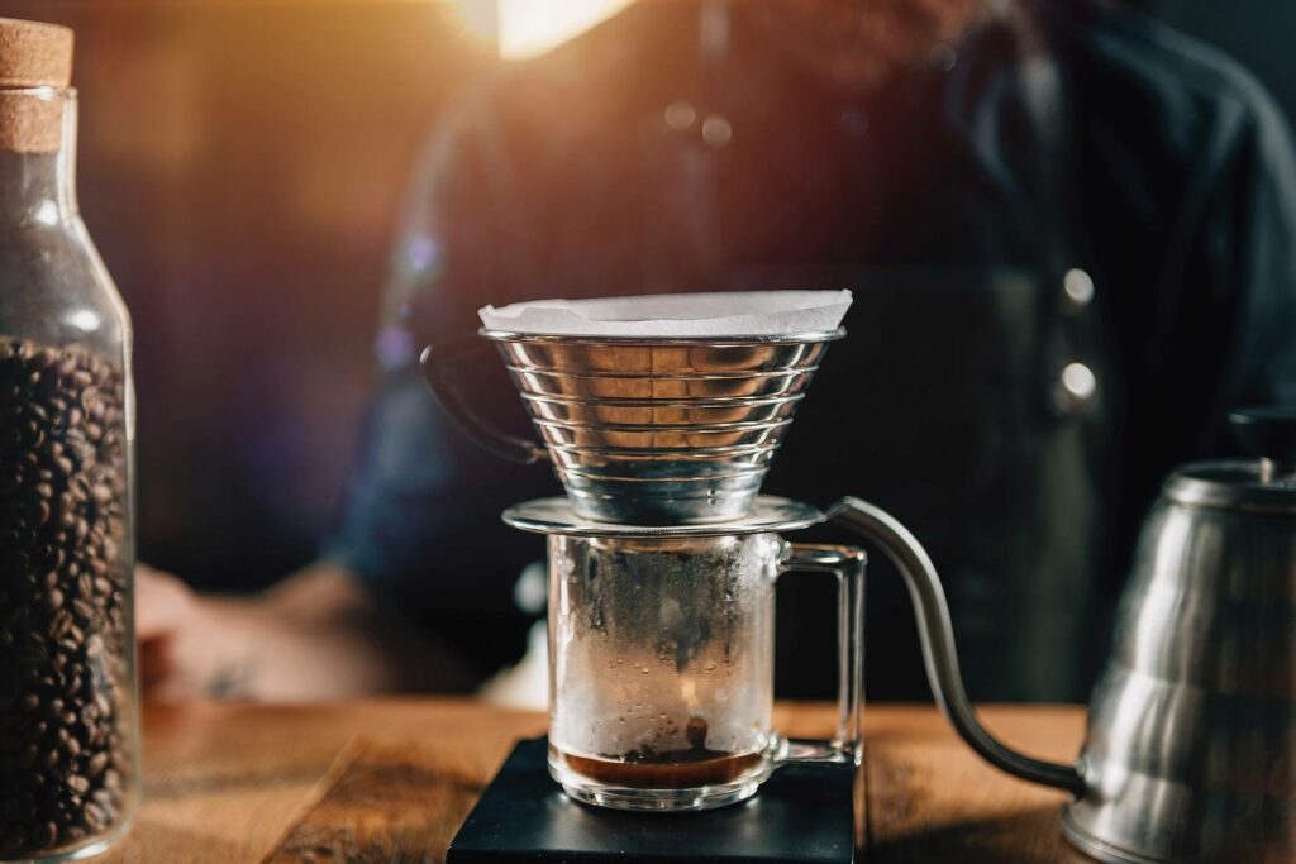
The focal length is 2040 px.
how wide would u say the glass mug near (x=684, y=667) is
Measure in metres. 0.092 m
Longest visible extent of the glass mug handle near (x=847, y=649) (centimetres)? 7.3 cm
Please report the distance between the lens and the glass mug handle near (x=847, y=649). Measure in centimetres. 68.5 cm
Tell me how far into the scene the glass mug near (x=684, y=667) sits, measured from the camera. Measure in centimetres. 64.5 cm
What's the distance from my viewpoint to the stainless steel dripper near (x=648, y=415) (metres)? 0.620 m
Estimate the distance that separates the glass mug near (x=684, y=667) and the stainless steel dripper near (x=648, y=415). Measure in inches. 3.3 in
